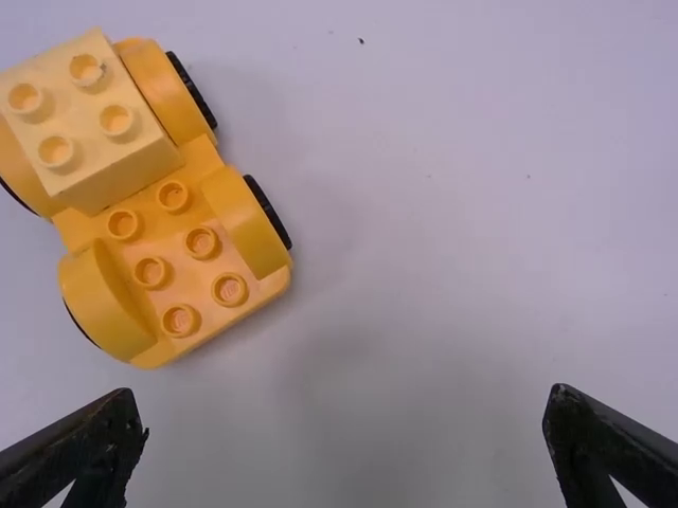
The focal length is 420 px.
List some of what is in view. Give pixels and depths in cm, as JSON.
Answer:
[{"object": "pale yellow block", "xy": [90, 121], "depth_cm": 10.5}]

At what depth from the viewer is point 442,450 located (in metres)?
0.132

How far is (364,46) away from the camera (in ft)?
0.510

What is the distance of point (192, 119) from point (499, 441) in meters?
0.138

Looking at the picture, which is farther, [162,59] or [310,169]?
[310,169]

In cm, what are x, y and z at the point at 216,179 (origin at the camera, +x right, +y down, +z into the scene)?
(-3.4, -2.2, 11.3)

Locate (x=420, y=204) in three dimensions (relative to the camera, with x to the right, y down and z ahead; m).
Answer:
(0.028, -0.019, 0.146)

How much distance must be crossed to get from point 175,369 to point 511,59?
0.165 m

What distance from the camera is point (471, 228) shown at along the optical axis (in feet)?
0.476

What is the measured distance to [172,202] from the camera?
0.119 metres

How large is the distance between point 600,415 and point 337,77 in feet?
0.433

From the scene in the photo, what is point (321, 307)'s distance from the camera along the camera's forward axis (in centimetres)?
13.8

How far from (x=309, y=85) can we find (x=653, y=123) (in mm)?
131

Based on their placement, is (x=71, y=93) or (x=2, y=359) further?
(x=2, y=359)

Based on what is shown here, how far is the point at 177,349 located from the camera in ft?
0.378

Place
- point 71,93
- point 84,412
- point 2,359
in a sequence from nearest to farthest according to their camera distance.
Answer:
point 84,412
point 71,93
point 2,359

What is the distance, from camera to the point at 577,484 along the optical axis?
0.269ft

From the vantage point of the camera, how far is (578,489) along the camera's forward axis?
0.082 meters
